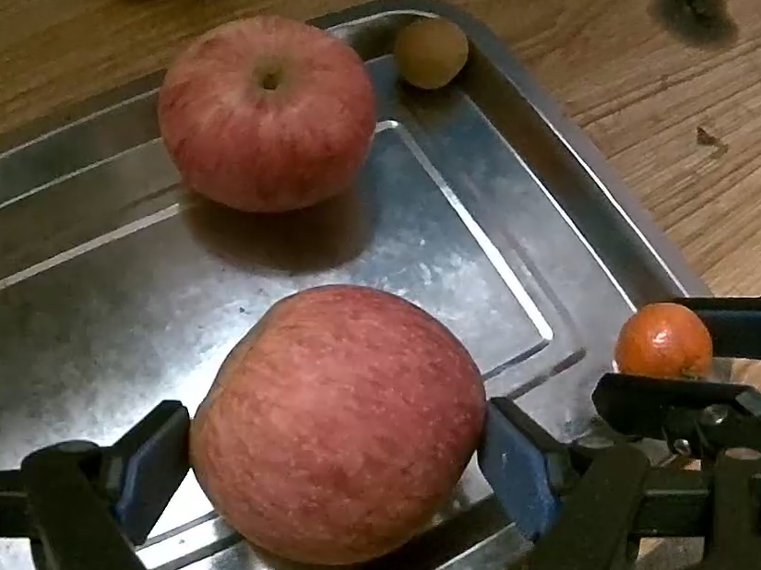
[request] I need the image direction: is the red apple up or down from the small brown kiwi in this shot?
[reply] Down.
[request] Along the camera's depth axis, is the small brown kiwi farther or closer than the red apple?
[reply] Farther.
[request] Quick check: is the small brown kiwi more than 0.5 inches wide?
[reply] Yes.
